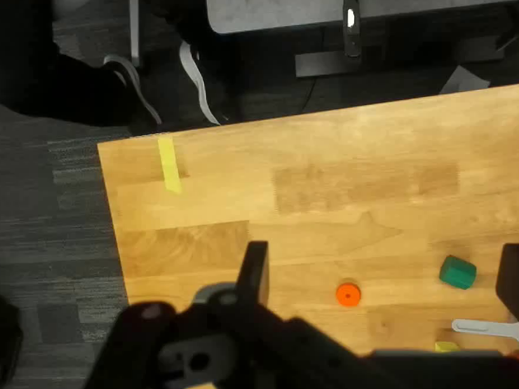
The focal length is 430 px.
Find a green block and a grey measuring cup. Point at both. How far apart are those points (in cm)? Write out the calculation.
Green block: pixel (458, 270), depth: about 59.9 cm
Grey measuring cup: pixel (466, 326), depth: about 63.6 cm
Difference across the image: about 9.1 cm
Depth difference = 63.6 - 59.9 = 3.7 cm
Distance = sqrt(difference across the image^2 + depth difference^2) = sqrt(9.1^2 + 3.7^2) = 9.8 cm
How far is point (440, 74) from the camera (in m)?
1.258
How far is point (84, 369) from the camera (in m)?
1.653
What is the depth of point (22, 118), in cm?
153.4
